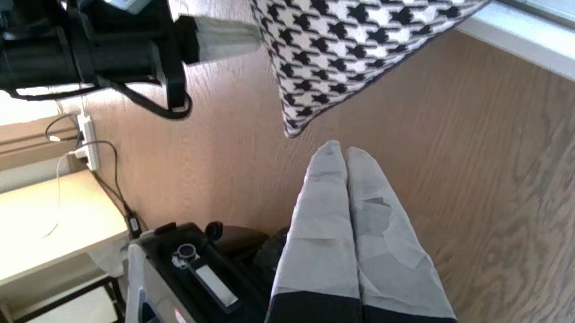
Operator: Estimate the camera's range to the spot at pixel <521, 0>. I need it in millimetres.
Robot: Its depth is about 276 mm.
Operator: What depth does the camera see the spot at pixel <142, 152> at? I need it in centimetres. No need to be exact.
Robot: Looks like 117 cm.
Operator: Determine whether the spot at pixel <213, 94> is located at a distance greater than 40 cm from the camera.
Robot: Yep.
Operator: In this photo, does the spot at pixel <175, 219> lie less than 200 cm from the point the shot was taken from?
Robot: Yep.
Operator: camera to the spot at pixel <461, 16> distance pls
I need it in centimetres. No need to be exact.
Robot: Roughly 24 cm.
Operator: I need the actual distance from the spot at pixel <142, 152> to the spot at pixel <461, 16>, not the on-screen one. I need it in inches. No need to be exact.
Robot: They're about 42 in apart.
